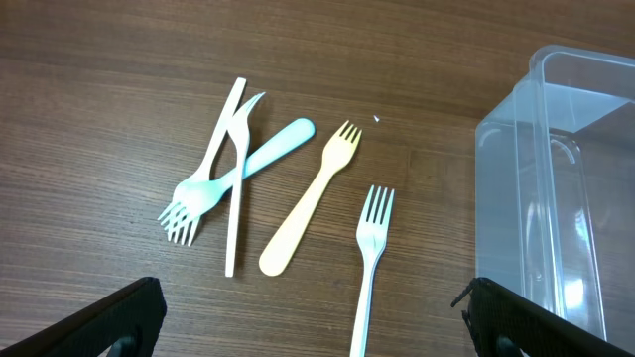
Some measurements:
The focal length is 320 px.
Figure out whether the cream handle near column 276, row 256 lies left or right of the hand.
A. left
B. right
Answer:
A
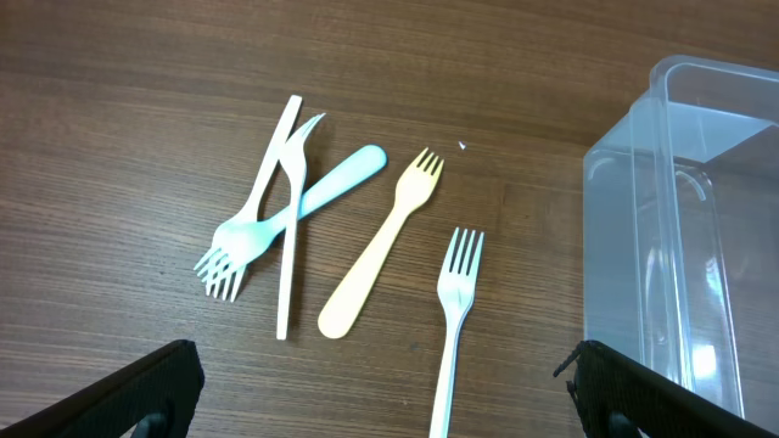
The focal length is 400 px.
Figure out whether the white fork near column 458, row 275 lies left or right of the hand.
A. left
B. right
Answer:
B
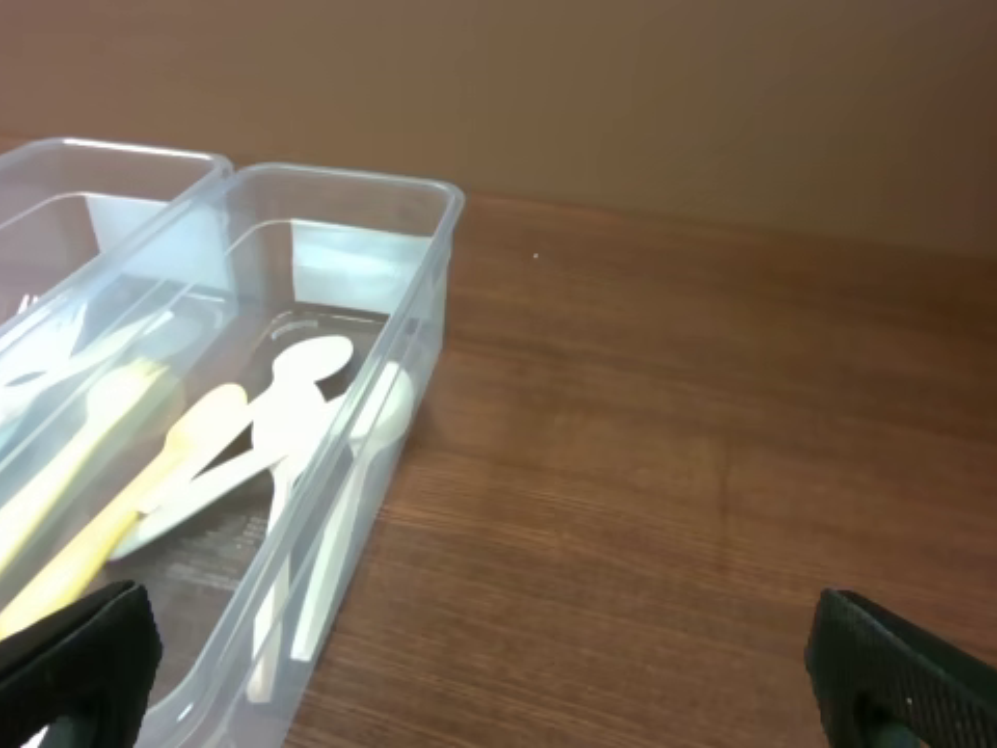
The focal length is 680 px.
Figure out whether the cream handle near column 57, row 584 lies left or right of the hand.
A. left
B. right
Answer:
A
